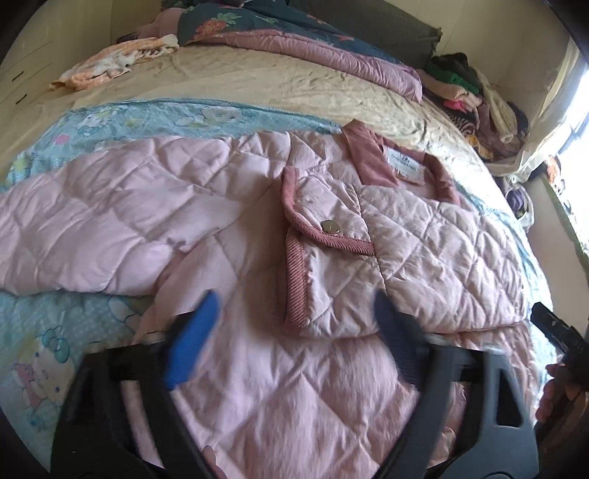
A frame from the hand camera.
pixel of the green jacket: Not in view
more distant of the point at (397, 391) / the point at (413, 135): The point at (413, 135)
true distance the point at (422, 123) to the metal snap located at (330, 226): 0.744 m
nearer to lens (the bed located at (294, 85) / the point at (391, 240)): The point at (391, 240)
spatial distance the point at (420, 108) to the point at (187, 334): 1.150 m
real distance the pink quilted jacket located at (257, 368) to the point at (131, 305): 0.110 m
